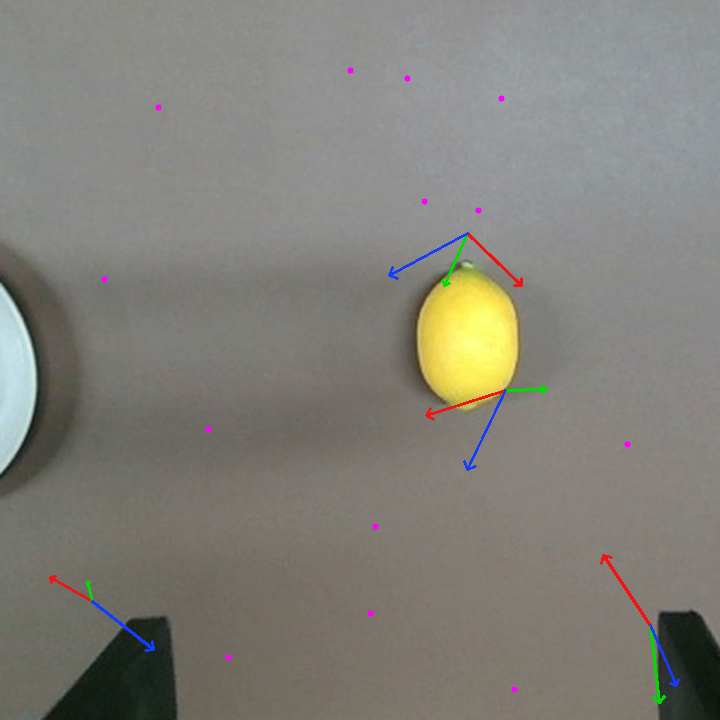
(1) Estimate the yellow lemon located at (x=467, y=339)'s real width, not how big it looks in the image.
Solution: approx. 3 inches
